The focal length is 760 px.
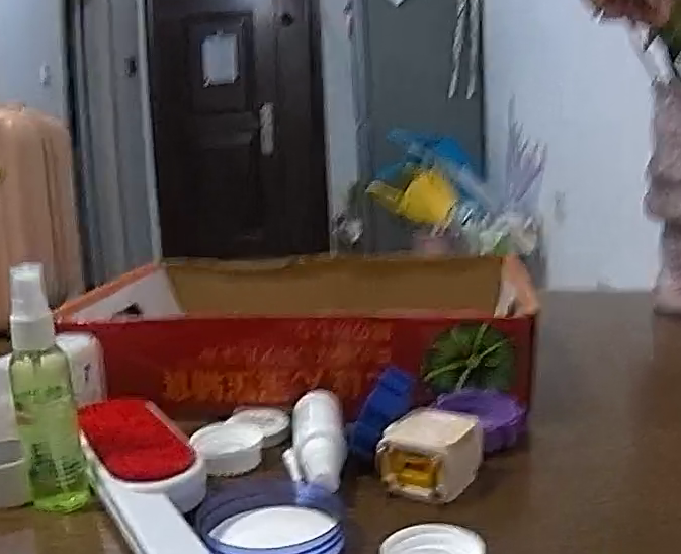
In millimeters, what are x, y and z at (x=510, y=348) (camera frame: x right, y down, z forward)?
(104, 43, 452)

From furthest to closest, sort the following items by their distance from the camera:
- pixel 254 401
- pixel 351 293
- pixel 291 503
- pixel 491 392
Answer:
pixel 351 293 > pixel 254 401 > pixel 491 392 > pixel 291 503

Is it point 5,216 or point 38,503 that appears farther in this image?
point 5,216

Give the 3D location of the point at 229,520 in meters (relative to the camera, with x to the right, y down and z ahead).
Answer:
(-0.051, 0.111, 0.331)

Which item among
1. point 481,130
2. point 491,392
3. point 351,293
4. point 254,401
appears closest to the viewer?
point 491,392

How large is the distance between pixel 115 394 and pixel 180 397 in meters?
0.048

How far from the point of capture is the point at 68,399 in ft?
1.195

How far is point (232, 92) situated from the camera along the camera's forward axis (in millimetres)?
4944

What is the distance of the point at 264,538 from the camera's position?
12.25 inches

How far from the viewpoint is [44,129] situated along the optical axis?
29.86 inches

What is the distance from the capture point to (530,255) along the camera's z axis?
2.272 metres

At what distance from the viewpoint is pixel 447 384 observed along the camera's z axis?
1.513ft

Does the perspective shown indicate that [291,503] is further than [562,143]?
No

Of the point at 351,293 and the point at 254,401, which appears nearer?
the point at 254,401

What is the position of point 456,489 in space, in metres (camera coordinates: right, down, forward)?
(0.059, 0.106, 0.366)

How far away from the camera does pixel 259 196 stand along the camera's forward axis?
506.0cm

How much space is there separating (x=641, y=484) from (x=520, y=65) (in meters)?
2.305

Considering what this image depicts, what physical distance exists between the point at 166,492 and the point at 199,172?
15.837 feet

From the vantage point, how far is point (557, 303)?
78.4 cm

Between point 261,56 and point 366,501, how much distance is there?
4.834 metres

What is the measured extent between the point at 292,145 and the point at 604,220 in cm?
351.4

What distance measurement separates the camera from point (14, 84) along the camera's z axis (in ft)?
9.722

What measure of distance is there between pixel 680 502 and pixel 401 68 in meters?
3.043
